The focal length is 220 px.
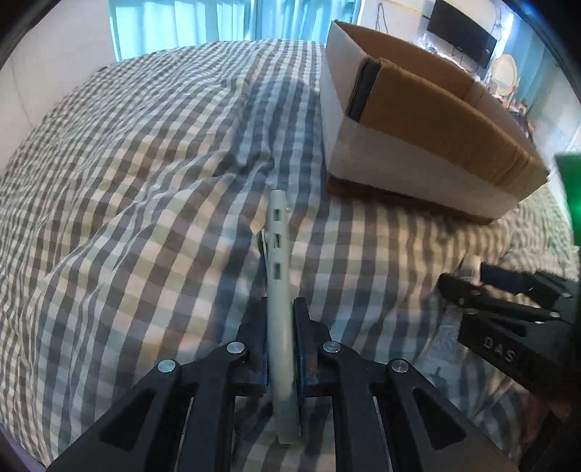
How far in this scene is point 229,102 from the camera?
183mm

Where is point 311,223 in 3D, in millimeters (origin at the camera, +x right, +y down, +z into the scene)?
(20, -18, 153)

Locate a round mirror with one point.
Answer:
(504, 71)

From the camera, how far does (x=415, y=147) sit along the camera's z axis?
108 mm

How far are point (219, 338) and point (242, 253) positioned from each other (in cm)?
4.7

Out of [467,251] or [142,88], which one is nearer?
[467,251]

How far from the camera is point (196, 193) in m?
0.13

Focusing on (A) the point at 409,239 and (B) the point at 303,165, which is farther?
(B) the point at 303,165

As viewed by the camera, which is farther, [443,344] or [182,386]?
[443,344]

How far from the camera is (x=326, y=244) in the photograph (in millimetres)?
144

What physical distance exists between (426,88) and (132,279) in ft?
0.58

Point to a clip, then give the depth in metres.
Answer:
(277, 275), 0.097 metres

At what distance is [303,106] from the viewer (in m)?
0.21

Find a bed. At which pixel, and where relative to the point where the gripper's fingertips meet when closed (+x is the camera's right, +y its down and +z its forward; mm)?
[145, 181], offset (-107, -88, 15)

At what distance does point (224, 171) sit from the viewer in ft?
0.49

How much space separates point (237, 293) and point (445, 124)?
0.15 meters

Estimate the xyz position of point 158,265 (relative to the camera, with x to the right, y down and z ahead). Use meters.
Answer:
(-0.065, 0.008, 0.105)

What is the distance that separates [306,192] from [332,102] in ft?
0.25

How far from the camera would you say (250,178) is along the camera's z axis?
155 millimetres

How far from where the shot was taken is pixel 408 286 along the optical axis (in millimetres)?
134
